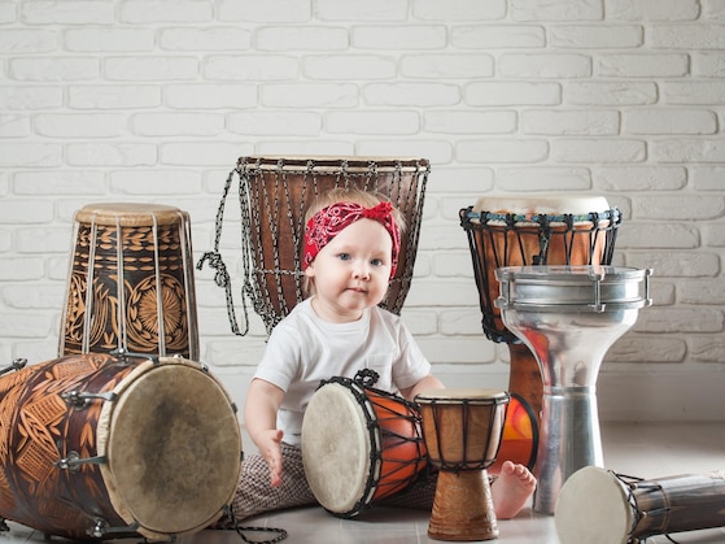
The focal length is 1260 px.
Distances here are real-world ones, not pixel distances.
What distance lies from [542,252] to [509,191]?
0.71m

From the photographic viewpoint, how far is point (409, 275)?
11.2ft

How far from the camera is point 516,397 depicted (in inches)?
120

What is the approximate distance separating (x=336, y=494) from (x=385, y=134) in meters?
1.45

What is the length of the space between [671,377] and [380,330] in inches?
50.2

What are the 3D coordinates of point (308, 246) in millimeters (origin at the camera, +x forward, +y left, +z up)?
(3059, 133, 63)

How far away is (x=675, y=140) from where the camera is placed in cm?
387

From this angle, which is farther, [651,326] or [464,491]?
[651,326]

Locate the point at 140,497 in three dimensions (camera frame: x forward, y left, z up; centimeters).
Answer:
(232, 41, -42)

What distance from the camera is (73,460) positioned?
231 centimetres

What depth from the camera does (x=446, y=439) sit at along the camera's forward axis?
2.57 meters

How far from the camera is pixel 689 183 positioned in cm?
388

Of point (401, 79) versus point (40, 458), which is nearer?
point (40, 458)

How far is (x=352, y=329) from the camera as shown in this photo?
302cm

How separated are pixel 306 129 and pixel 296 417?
110 centimetres

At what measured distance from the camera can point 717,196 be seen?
3.89 meters

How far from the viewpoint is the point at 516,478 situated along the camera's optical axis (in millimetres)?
2726

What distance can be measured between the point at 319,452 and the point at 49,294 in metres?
1.47

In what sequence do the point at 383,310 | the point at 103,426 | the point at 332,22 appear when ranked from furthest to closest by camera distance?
1. the point at 332,22
2. the point at 383,310
3. the point at 103,426

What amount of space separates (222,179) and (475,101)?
80 cm

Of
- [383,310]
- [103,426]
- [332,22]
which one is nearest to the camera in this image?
[103,426]

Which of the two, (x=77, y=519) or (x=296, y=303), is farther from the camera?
(x=296, y=303)

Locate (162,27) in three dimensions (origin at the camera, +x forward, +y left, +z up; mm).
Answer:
(3793, 604, 738)
